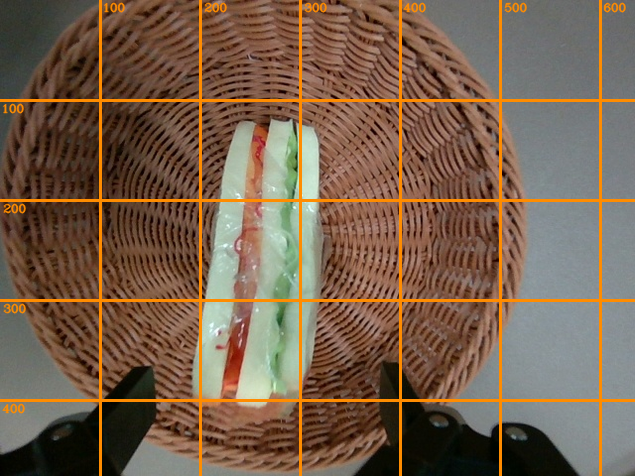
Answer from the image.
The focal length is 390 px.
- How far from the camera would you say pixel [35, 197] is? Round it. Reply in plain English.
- The distance between the lens and pixel [35, 197] is 21 cm.
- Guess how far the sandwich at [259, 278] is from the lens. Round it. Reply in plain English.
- The sandwich at [259, 278] lies at roughly 19 cm from the camera.
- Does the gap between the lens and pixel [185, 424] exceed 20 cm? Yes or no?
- Yes.
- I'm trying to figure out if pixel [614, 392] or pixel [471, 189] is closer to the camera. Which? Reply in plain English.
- In the comparison between pixel [614, 392] and pixel [471, 189], the closer to the camera is pixel [471, 189].
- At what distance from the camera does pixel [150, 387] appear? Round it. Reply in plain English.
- In camera coordinates, pixel [150, 387] has a depth of 14 cm.
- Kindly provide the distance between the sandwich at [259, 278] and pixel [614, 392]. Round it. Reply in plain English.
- A straight line from the sandwich at [259, 278] to pixel [614, 392] would be 29 cm long.
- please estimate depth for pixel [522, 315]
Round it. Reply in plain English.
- In camera coordinates, pixel [522, 315] has a depth of 28 cm.
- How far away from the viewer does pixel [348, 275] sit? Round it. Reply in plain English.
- The range from the camera to pixel [348, 275] is 27 cm.
